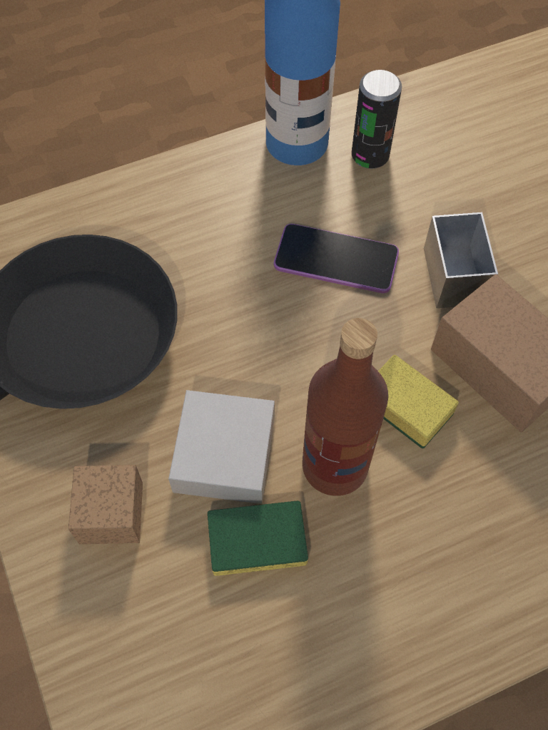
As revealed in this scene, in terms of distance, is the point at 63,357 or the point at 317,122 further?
the point at 317,122

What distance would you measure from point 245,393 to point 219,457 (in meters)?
0.113

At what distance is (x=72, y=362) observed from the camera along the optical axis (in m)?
1.035

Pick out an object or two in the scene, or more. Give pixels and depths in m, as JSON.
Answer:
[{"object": "sponge", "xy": [257, 538], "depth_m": 0.914}, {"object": "bin", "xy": [458, 256], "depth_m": 1.109}]

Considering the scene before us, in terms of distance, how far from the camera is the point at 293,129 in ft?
3.677

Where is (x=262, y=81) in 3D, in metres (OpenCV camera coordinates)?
(-0.034, -0.820, 2.482)

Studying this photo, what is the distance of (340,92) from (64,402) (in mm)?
1733

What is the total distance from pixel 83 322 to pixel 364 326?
0.465m

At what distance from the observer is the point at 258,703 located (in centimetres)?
86.1

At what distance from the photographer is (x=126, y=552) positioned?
931 millimetres

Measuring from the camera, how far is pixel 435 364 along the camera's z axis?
1039 millimetres

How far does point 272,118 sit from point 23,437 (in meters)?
0.516

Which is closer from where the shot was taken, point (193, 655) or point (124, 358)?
point (193, 655)

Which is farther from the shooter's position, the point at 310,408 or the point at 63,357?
the point at 63,357

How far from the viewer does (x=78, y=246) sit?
42.41 inches

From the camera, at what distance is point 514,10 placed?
2622 millimetres

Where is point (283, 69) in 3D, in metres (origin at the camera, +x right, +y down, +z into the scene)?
(0.012, -0.357, 1.037)

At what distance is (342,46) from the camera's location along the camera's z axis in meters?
2.548
